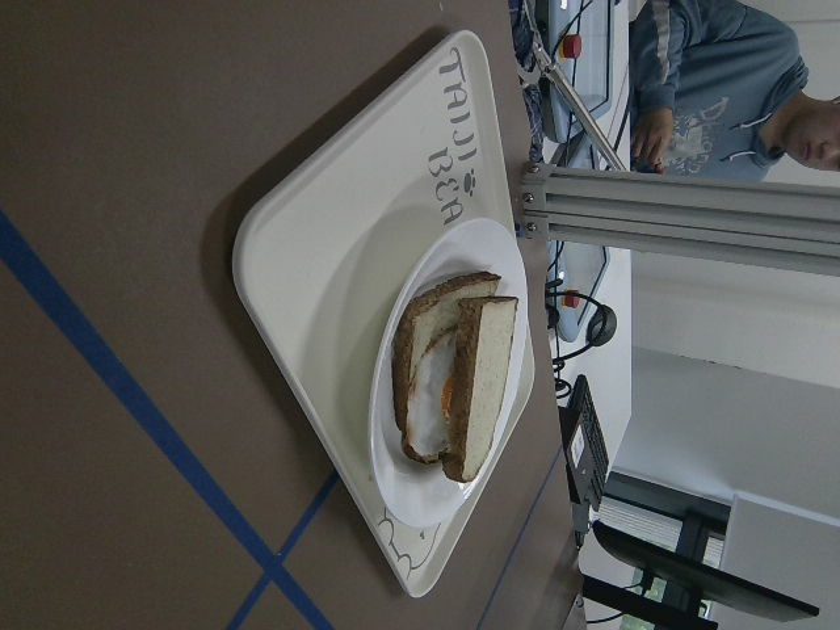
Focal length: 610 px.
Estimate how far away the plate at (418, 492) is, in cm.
46.4
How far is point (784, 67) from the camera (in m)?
1.43
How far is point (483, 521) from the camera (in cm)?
64.2
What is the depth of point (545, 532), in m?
0.86
